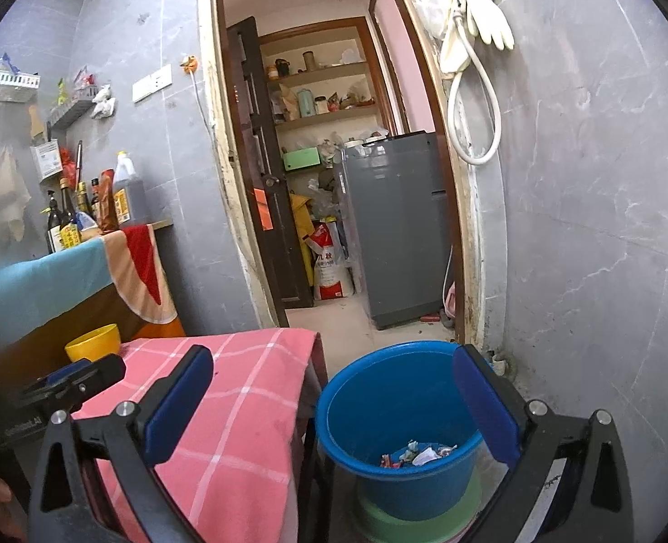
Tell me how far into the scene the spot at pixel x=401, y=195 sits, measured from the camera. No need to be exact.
I'd say 44 inches.
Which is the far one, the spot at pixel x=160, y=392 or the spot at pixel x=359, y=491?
The spot at pixel x=359, y=491 is further away.
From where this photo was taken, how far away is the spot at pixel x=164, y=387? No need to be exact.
Depth: 3 inches.
